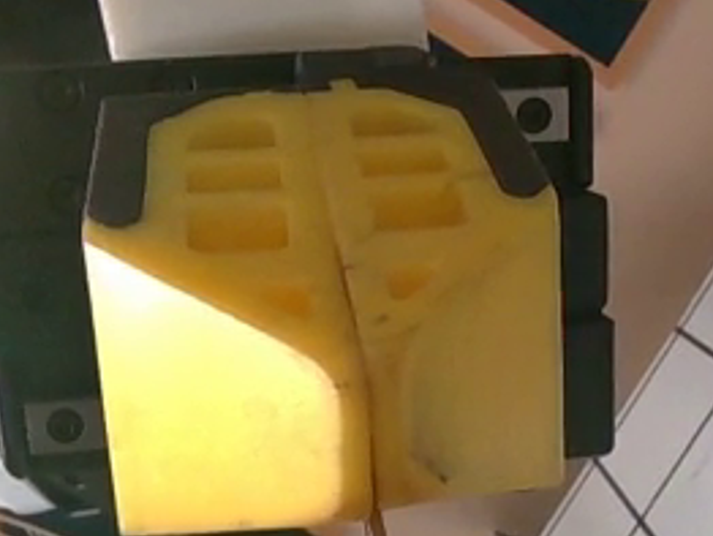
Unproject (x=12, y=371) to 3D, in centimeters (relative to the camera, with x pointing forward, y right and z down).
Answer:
(17.1, -5.4, 1.6)

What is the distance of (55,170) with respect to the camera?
6.31 inches

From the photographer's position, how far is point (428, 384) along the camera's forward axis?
0.312ft

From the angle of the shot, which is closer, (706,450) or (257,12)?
(257,12)

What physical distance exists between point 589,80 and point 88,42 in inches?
4.18

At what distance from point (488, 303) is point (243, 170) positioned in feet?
0.12

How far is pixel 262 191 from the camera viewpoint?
11.9cm

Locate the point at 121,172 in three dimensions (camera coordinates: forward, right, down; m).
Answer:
(0.122, -0.026, -0.010)

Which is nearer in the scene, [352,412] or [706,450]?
[352,412]

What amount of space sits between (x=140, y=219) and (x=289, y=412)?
0.03 metres

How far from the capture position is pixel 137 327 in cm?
10.6

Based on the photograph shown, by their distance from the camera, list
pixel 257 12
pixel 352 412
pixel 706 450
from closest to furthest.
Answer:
pixel 352 412 < pixel 257 12 < pixel 706 450

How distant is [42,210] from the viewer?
16.1cm

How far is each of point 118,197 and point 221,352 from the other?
1.05 inches

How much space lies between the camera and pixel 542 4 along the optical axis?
2.370 feet

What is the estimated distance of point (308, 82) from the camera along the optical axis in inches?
5.91

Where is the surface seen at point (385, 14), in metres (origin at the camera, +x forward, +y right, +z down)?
(0.167, 0.005, -0.038)

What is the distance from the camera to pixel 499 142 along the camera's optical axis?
12.8 centimetres

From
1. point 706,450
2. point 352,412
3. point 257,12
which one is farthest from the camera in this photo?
point 706,450

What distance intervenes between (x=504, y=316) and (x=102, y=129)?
57mm

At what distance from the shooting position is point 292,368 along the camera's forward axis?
9.4cm

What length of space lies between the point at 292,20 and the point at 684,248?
0.62 meters
